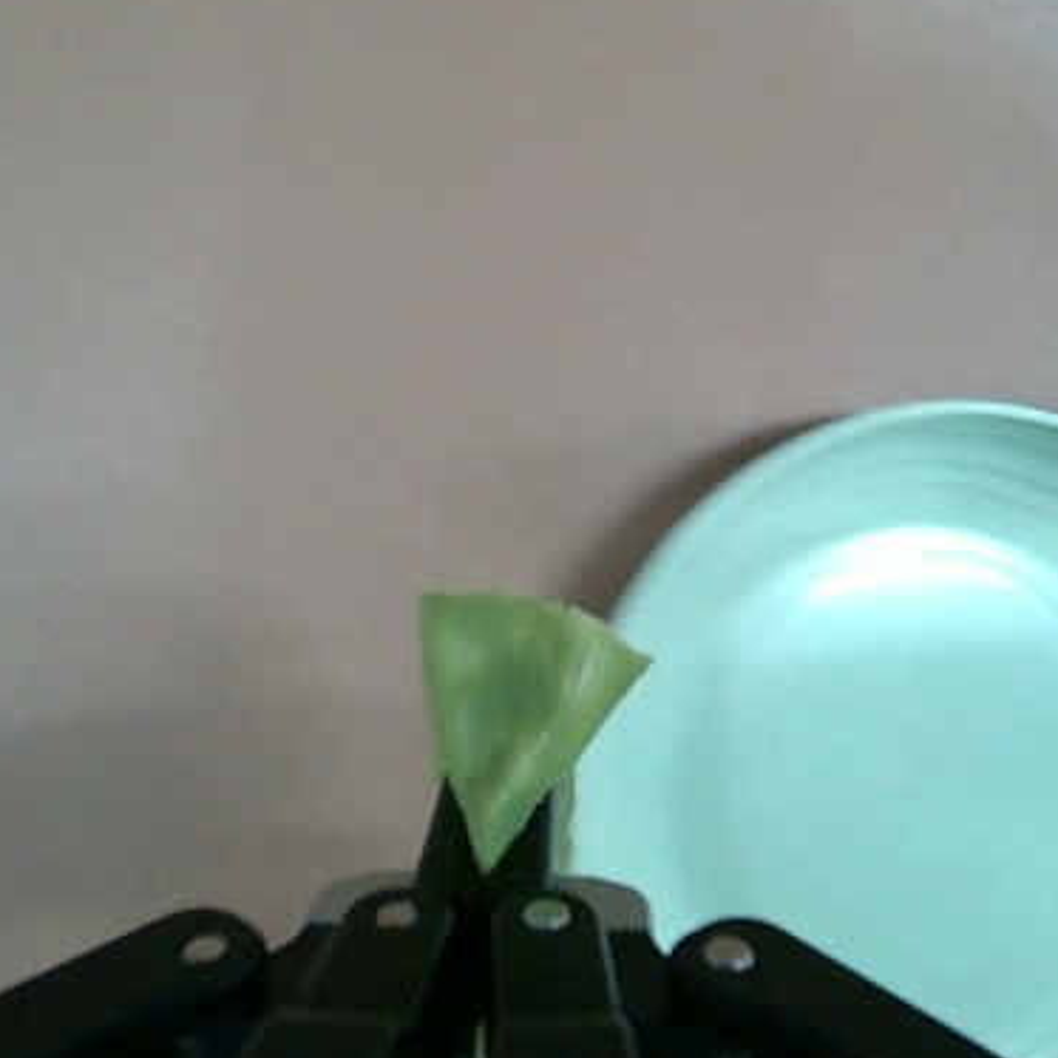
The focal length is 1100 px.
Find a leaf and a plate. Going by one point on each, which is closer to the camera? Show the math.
Leaf: pixel (531, 676), depth: about 14.8 cm
Plate: pixel (977, 721), depth: about 28.6 cm
Compare the depths: 14.8 < 28.6
Answer: leaf
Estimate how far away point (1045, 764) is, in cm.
28.8
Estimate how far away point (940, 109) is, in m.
0.299
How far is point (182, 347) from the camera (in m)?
0.267
